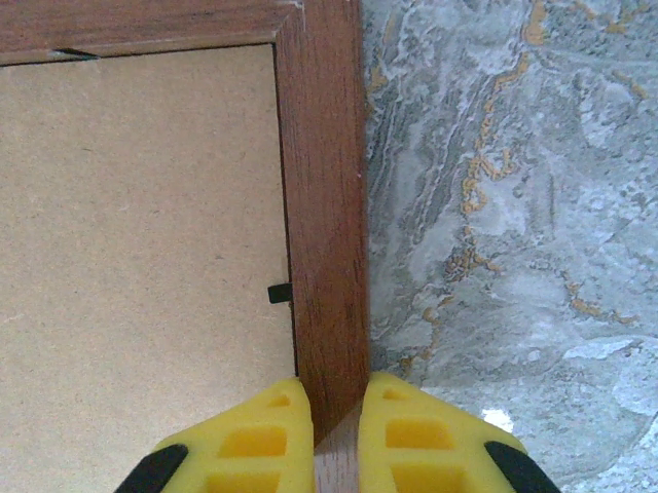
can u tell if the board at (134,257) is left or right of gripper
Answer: left
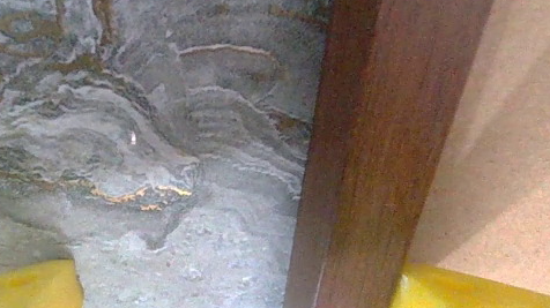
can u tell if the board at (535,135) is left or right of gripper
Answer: right
